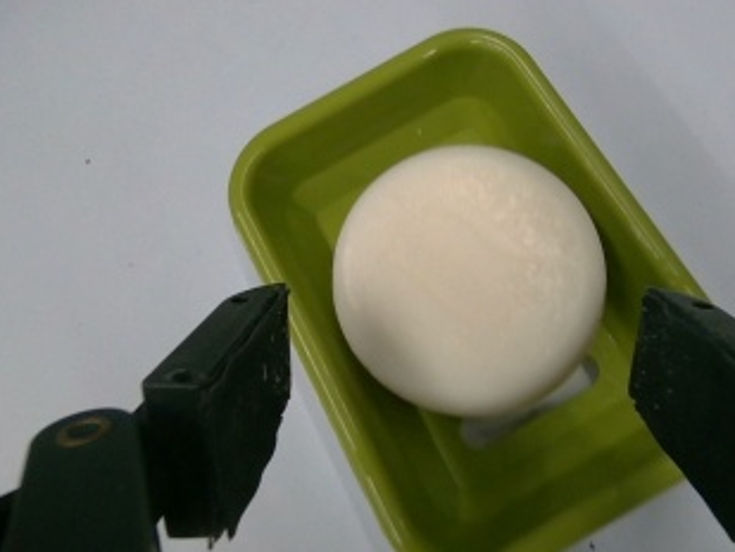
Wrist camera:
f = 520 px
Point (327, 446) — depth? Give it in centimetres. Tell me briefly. Approximately 15.7 cm.
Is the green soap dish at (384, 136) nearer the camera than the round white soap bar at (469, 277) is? no
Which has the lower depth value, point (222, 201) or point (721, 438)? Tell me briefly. That's point (721, 438).
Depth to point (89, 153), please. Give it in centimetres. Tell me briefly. The camera is 20.1 cm from point (89, 153).
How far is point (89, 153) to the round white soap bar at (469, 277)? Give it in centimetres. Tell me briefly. They're about 15.9 cm apart.
